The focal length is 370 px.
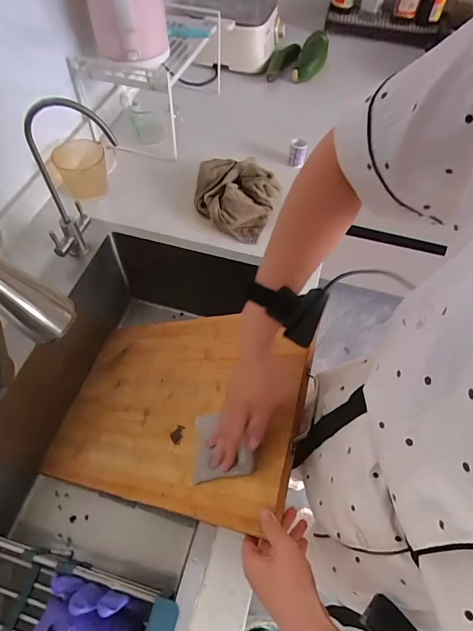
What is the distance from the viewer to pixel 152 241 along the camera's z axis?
71.0 cm

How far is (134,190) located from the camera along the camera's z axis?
781 mm

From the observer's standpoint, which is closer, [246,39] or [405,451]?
[405,451]

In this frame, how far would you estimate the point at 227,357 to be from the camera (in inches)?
22.69

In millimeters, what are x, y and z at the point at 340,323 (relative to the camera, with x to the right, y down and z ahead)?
(399, 38, 1434)

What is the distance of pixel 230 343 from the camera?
1.930 feet

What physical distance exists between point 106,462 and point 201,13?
993 mm

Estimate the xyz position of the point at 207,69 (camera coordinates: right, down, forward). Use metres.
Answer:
(-0.084, -0.667, 1.038)

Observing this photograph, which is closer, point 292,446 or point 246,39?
point 292,446

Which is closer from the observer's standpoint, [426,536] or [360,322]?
[426,536]

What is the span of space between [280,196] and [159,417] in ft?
1.629

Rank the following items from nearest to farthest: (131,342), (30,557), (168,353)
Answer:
(30,557), (168,353), (131,342)

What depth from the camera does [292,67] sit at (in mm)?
1014

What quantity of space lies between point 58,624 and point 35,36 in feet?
3.023

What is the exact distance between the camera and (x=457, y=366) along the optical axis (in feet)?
0.667

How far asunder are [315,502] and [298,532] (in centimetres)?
4.1

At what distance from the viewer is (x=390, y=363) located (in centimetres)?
29.7

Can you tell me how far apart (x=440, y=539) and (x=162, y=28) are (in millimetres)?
957

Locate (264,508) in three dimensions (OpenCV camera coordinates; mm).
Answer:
(29, 215, 393)

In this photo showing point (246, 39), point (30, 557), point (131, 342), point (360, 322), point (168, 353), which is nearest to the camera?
point (30, 557)

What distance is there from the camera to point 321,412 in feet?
1.504

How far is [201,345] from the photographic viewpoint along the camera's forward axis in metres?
0.616

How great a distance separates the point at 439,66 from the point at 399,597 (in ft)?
1.338
